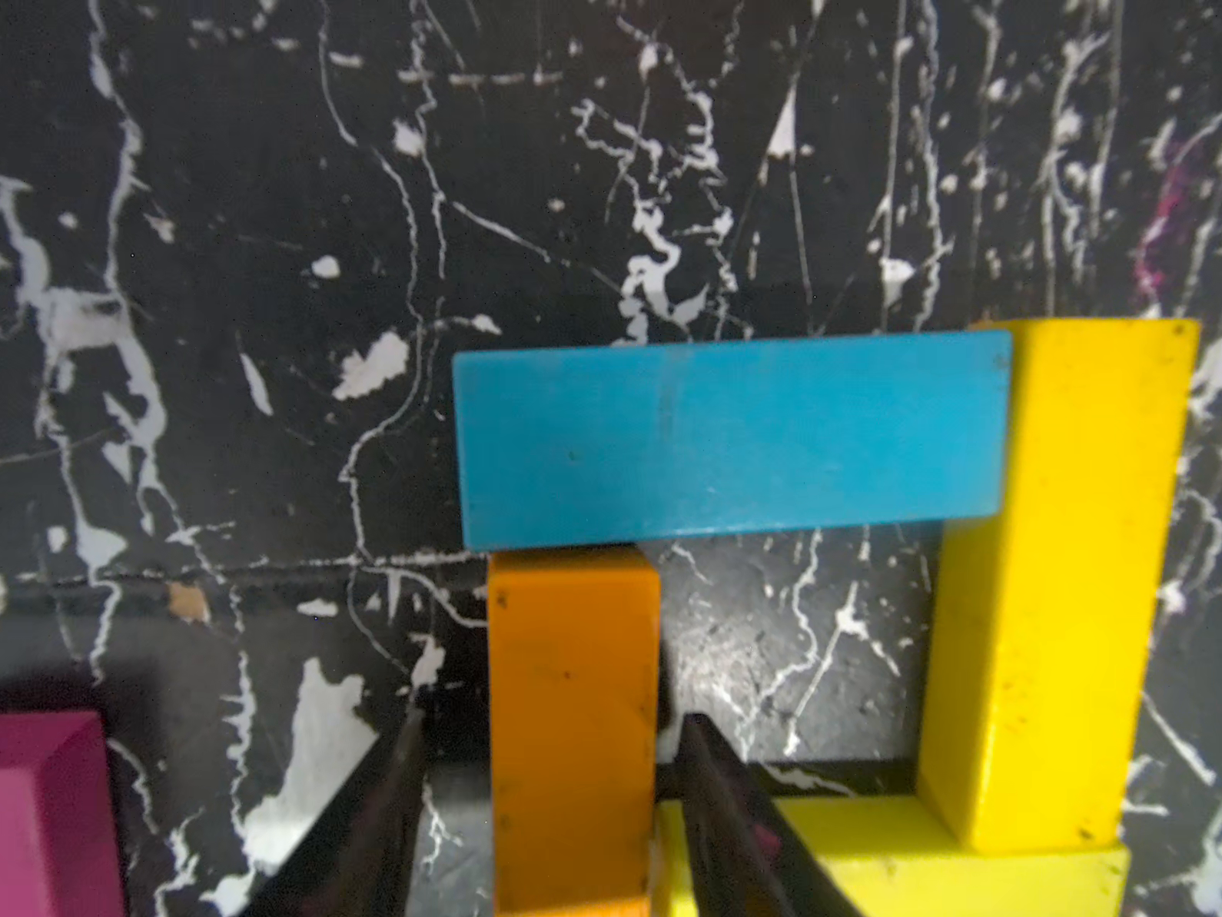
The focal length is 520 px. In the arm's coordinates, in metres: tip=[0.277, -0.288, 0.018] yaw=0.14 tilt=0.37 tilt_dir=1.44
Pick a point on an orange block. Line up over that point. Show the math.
Orange block: pixel (574, 719)
Going straight down, the gripper lands at: (558, 743)
Offset right in the image ≈ 0.002 m
Offset up in the image ≈ 0.010 m
Image right, in the arm's axes = (cos(yaw), sin(yaw)) = (cos(0.14), sin(0.14)) = (0.990, 0.140)
Image up, in the arm's axes = (-sin(yaw), cos(yaw)) = (-0.140, 0.990)
Move = offset right × image right + offset up × image up = 0.002 × (0.990, 0.140) + 0.010 × (-0.140, 0.990) = (0.001, 0.010) m
Target = tip + move = (0.277, -0.288) + (0.001, 0.010) = (0.278, -0.278) m
Length of the move = √(0.001² + 0.010²) = 0.010 m
Lined up already (within 0.02 m)? 0.010 < 0.02, so yes
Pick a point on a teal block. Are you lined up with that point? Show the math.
Teal block: pixel (729, 440)
Going straight down, the gripper lands at: (558, 743)
Offset right in the image ≈ 0.027 m
Offset up in the image ≈ 0.053 m
Image right, in the arm's axes = (cos(yaw), sin(yaw)) = (cos(0.14), sin(0.14)) = (0.990, 0.140)
Image up, in the arm's axes = (-sin(yaw), cos(yaw)) = (-0.140, 0.990)
Move = offset right × image right + offset up × image up = 0.027 × (0.990, 0.140) + 0.053 × (-0.140, 0.990) = (0.019, 0.056) m
Target = tip + move = (0.277, -0.288) + (0.019, 0.056) = (0.296, -0.232) m
Length of the move = √(0.019² + 0.056²) = 0.059 m
Lined up (within 0.02 m)? 0.059 ≥ 0.02, so no
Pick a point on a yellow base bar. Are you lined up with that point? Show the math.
Yellow base bar: pixel (952, 878)
Going straight down, the gripper lands at: (558, 743)
Offset right in the image ≈ 0.071 m
Offset up in the image ≈ -0.023 m
Image right, in the arm's axes = (cos(yaw), sin(yaw)) = (cos(0.14), sin(0.14)) = (0.990, 0.140)
Image up, in the arm's axes = (-sin(yaw), cos(yaw)) = (-0.140, 0.990)
Move = offset right × image right + offset up × image up = 0.071 × (0.990, 0.140) + (-0.023) × (-0.140, 0.990) = (0.074, -0.013) m
Target = tip + move = (0.277, -0.288) + (0.074, -0.013) = (0.351, -0.301) m
Length of the move = √(0.074² + (-0.013)²) = 0.075 m
Lined up (within 0.02 m)? 0.075 ≥ 0.02, so no
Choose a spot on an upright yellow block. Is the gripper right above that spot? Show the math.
Upright yellow block: pixel (1057, 576)
Going straight down, the gripper lands at: (558, 743)
Offset right in the image ≈ 0.084 m
Offset up in the image ≈ 0.031 m
Image right, in the arm's axes = (cos(yaw), sin(yaw)) = (cos(0.14), sin(0.14)) = (0.990, 0.140)
Image up, in the arm's axes = (-sin(yaw), cos(yaw)) = (-0.140, 0.990)
Move = offset right × image right + offset up × image up = 0.084 × (0.990, 0.140) + 0.031 × (-0.140, 0.990) = (0.079, 0.042) m
Target = tip + move = (0.277, -0.288) + (0.079, 0.042) = (0.356, -0.246) m
Length of the move = √(0.079² + 0.042²) = 0.089 m
Lined up (within 0.02 m)? 0.089 ≥ 0.02, so no
